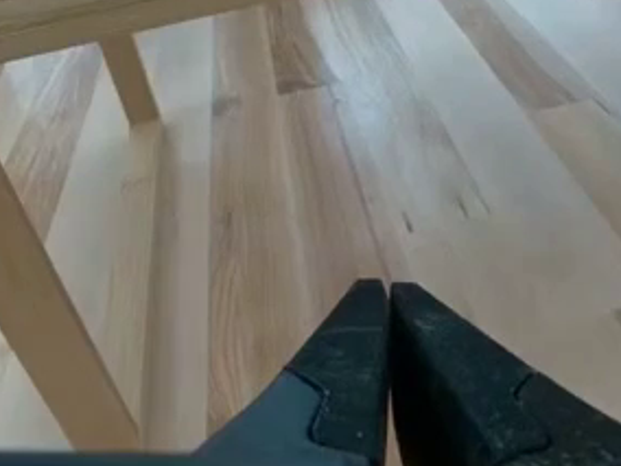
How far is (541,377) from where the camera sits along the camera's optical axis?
7.3 cm

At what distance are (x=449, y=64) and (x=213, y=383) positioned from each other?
0.29m

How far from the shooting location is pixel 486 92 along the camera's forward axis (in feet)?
1.44

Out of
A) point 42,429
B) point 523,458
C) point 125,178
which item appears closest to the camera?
point 523,458

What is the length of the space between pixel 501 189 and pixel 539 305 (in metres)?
0.08

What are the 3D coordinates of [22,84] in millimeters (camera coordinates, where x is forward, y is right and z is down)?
(588, -240, -125)

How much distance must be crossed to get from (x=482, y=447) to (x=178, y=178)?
385 millimetres

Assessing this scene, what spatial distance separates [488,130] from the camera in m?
0.41

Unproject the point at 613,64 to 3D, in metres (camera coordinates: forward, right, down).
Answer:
(0.437, 0.192, -0.107)

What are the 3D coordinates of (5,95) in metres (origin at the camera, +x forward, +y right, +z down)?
(0.576, -0.249, -0.113)

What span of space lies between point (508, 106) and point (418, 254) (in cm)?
14.1

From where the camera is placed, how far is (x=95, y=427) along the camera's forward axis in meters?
0.25

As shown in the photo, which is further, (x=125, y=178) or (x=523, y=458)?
(x=125, y=178)

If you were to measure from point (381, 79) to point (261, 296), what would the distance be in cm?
20.9

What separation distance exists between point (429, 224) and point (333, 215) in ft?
0.17

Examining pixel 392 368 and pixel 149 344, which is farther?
pixel 149 344

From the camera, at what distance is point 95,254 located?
0.38 metres

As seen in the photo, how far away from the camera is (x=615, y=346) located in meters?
0.27

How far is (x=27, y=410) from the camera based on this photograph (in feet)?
1.00

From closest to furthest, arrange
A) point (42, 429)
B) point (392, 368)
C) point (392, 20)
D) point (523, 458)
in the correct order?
point (523, 458) < point (392, 368) < point (42, 429) < point (392, 20)

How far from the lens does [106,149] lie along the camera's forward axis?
1.552ft

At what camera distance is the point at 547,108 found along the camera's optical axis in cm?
41.2

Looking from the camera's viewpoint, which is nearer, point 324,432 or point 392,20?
point 324,432
